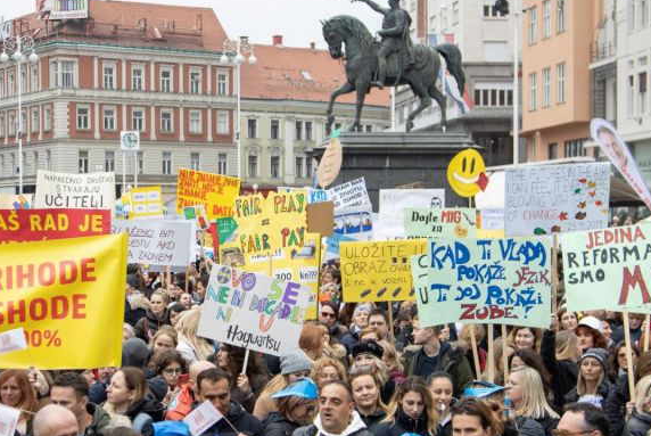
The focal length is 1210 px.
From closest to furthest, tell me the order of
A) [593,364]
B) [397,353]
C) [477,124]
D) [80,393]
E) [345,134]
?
[80,393] → [593,364] → [397,353] → [345,134] → [477,124]

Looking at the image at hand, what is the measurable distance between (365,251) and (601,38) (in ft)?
134

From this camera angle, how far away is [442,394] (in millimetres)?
7806

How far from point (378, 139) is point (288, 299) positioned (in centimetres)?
1966

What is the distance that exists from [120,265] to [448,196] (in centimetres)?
2424

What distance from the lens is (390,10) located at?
2950 centimetres

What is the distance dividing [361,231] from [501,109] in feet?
167

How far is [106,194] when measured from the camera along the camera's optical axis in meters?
20.1

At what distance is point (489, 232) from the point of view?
18272 millimetres

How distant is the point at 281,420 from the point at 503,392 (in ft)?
4.61

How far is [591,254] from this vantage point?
395 inches

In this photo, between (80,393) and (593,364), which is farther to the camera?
(593,364)

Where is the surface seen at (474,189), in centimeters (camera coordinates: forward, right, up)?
(1872, 227, 43)

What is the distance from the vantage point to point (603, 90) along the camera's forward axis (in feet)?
171

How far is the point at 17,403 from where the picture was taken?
23.6 ft

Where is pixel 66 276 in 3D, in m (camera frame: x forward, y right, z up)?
(6.77, -1.46, -0.33)

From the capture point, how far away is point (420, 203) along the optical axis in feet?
73.0

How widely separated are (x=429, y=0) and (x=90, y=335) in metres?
71.6

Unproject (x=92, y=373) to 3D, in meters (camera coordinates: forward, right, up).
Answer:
(9.52, -1.85, -1.24)

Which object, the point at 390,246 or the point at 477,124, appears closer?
the point at 390,246

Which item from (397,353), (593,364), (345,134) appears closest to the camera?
(593,364)

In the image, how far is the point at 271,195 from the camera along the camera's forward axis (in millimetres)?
14434

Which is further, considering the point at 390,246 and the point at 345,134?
the point at 345,134
